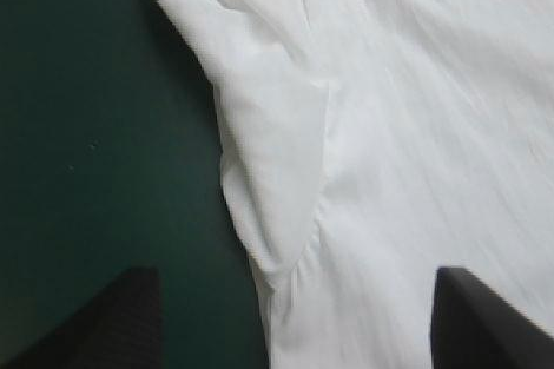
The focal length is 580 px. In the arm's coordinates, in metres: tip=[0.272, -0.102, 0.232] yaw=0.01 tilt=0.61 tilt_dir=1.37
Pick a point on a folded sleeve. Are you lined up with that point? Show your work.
Folded sleeve: at (272, 137)
Where the gripper would land if lowered vertically: (251, 299)
Error right in the image ≈ 0.011 m
Error up in the image ≈ 0.076 m
Image right, in the arm's axes = (cos(yaw), sin(yaw)) = (cos(0.01), sin(0.01)) = (1.000, 0.010)
Image up, in the arm's axes = (-sin(yaw), cos(yaw)) = (-0.010, 1.000)
Move = error right * image right + error up * image up = 0.011 * (1.000, 0.010) + 0.076 * (-0.010, 1.000) = (0.010, 0.076) m
Goal = tip + move = (0.272, -0.102) + (0.010, 0.076) = (0.282, -0.026) m
Distance to move = sqrt(0.010^2 + 0.076^2) = 0.077 m
Lined up (within 0.02 m)? 0.077 >= 0.02, so no
